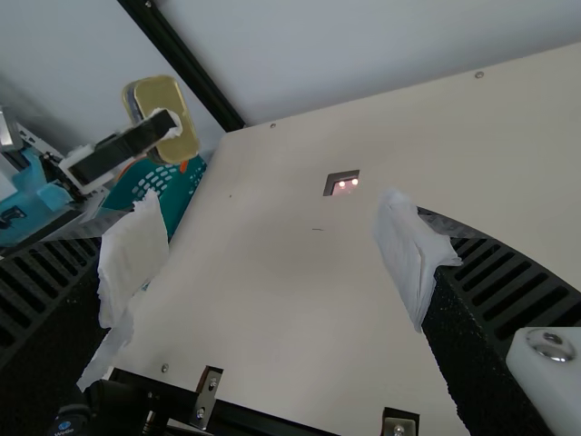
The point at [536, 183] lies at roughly 46 cm from the camera.
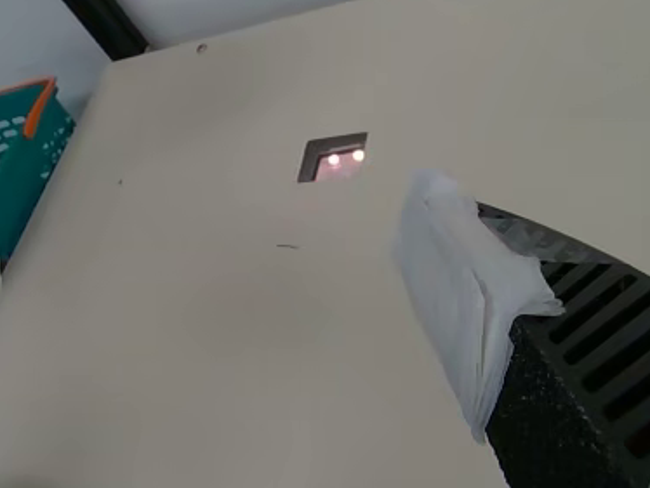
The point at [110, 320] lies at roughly 64 cm from the camera.
